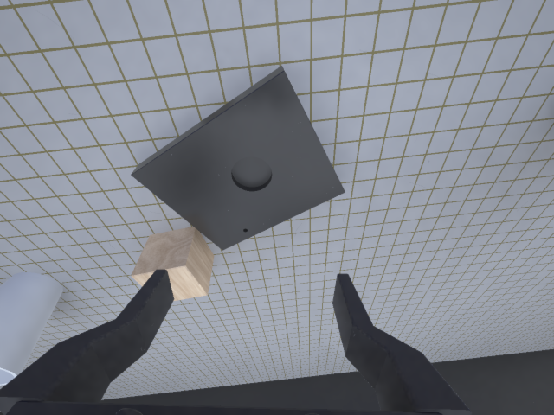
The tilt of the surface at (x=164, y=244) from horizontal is 90°.
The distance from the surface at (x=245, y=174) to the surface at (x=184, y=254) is 3.6 inches.
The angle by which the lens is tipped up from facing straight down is 40°.
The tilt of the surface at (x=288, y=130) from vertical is 90°.
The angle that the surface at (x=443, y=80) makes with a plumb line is 90°.
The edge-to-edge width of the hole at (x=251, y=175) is 1.3 inches.
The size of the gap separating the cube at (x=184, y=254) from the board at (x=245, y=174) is 0.4 inches.
